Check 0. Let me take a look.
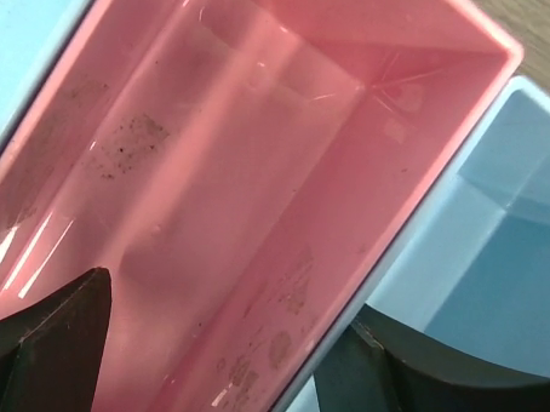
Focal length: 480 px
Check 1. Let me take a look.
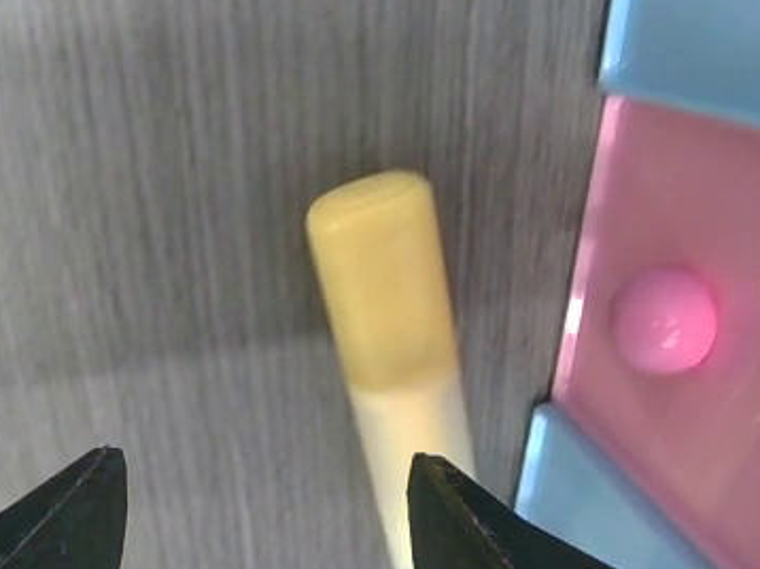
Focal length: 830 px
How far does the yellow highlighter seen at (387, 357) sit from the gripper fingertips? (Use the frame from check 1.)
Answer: 3.4cm
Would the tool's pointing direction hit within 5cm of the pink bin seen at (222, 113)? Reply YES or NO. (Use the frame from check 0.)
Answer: YES
